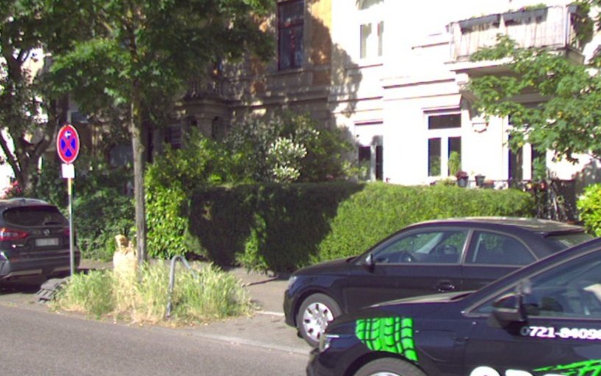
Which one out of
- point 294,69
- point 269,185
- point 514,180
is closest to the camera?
point 269,185

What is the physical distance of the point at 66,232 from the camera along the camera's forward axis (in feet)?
42.1

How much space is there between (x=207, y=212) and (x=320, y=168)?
5.86 meters

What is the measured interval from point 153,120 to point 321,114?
520 cm

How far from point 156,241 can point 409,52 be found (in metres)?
8.32

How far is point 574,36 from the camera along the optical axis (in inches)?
653

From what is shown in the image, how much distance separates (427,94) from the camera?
19315 mm

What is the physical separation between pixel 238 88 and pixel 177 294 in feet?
51.5

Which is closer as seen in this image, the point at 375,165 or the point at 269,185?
the point at 269,185

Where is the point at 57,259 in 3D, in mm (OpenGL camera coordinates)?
(-4217, -1203, -12495)

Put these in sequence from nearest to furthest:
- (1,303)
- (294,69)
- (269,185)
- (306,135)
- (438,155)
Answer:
(1,303) < (269,185) < (306,135) < (438,155) < (294,69)

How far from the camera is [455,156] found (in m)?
19.1

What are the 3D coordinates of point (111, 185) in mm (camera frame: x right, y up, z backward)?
(-4884, 67, -18694)

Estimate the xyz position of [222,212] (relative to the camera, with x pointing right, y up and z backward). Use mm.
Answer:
(-1596, -476, -14949)

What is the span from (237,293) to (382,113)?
12.5 metres

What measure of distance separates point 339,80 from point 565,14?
26.5 feet

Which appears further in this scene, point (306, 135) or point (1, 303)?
point (306, 135)

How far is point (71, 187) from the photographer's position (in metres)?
18.2

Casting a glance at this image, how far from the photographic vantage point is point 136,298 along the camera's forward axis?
1015cm

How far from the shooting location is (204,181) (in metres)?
16.7

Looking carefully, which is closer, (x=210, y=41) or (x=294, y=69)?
(x=210, y=41)

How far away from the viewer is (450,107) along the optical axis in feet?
62.1

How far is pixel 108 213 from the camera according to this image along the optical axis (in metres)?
17.5
